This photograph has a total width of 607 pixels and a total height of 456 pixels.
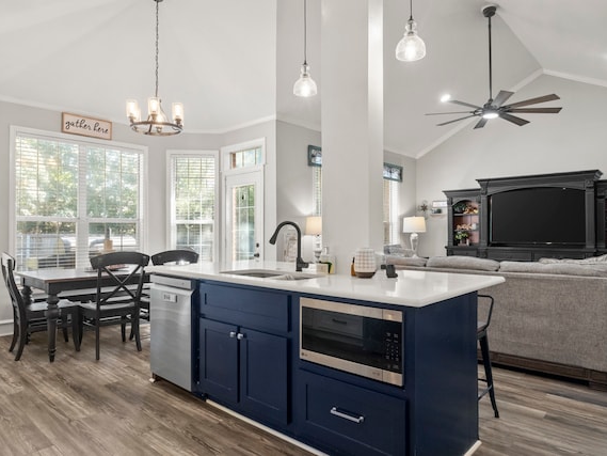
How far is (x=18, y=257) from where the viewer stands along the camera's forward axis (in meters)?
4.88

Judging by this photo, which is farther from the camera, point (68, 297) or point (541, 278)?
point (68, 297)

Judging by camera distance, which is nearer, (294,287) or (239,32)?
(294,287)

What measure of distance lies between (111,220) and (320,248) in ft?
12.2

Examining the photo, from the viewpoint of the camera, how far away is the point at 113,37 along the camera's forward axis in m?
4.61

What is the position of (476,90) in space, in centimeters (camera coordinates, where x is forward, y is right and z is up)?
(702, 290, 231)

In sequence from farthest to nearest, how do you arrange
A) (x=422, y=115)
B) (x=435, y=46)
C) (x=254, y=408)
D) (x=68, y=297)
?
(x=422, y=115)
(x=435, y=46)
(x=68, y=297)
(x=254, y=408)

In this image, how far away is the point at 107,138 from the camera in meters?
5.54

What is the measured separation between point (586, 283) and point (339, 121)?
2.19 meters

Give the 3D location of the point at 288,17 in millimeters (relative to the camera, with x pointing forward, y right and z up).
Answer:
(4590, -163, 2307)

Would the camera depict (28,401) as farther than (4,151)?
No

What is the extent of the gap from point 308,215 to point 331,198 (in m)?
3.21

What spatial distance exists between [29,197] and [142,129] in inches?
80.2

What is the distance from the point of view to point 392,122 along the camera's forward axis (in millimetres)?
7189

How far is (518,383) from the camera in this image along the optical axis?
321 centimetres

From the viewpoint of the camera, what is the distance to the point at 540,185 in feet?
22.6

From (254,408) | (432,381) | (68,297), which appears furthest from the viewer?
(68,297)

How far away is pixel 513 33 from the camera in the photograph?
234 inches

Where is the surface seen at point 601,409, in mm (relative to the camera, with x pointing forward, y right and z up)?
(2741, 1954, -1191)

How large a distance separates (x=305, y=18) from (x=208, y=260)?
3621 mm

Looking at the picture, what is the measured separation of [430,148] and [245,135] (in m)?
4.31

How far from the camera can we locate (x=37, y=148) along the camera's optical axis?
197 inches

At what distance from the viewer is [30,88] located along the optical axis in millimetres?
4762
